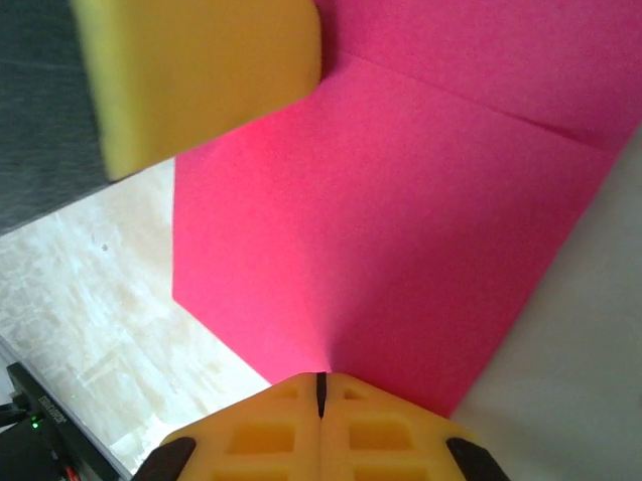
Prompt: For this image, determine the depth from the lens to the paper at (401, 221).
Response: Somewhere near 74 millimeters.

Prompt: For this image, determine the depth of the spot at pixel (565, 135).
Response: Somewhere near 54 millimeters.

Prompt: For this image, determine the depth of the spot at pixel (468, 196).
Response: Somewhere near 65 millimeters.

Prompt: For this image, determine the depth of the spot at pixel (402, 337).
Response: Somewhere near 82 millimeters.

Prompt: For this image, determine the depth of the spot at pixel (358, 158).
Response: Somewhere near 75 millimeters.

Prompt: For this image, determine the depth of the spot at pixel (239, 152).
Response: Somewhere near 94 millimeters.

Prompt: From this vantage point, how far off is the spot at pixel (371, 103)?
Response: Approximately 69 millimeters.

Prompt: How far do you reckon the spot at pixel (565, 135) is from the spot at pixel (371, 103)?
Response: About 31 millimeters.

